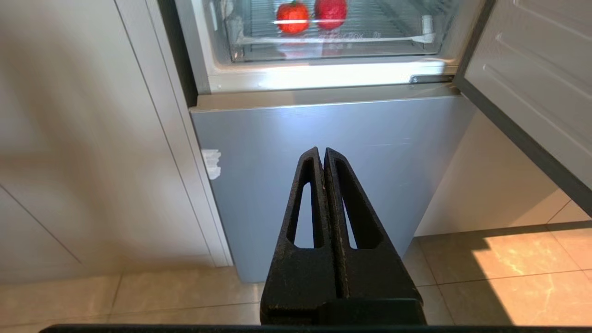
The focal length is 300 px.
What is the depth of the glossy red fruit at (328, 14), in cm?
66.8
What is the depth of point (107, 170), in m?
0.778
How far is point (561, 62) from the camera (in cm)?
39.7
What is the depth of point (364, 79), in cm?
65.2
